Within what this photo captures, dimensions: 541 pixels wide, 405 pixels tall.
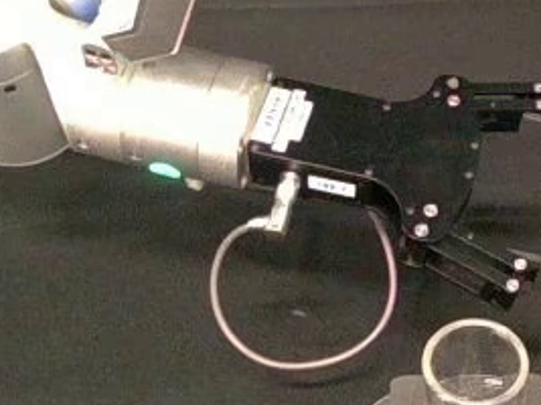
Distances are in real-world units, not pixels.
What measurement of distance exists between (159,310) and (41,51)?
0.15 m

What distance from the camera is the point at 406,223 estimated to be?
324 millimetres

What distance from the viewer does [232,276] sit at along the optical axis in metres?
0.45

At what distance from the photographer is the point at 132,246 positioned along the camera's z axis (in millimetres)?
476

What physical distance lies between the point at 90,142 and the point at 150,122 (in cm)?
3.1

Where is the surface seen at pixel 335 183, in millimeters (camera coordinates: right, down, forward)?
(28, -8, 344)

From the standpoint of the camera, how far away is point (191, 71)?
1.137ft

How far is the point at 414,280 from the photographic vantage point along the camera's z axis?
44.2cm

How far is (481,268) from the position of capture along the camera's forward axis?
0.33m

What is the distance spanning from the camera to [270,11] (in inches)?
28.77

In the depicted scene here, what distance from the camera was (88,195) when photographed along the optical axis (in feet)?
1.68

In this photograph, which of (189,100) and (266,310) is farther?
(266,310)

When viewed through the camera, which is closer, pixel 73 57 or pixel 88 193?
pixel 73 57

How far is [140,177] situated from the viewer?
52.5cm

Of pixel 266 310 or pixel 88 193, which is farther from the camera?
pixel 88 193

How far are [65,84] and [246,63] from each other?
7.5 cm

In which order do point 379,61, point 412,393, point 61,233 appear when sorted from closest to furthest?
point 412,393 < point 61,233 < point 379,61

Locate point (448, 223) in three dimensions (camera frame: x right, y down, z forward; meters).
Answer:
(0.073, 0.009, 0.323)

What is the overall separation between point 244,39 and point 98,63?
0.37m

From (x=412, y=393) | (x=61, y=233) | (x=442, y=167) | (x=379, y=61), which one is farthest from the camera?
(x=379, y=61)

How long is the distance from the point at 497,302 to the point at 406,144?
3.06 inches

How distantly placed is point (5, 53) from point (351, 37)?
40.2 cm

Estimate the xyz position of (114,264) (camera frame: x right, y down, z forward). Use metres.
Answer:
(-0.084, 0.033, 0.465)
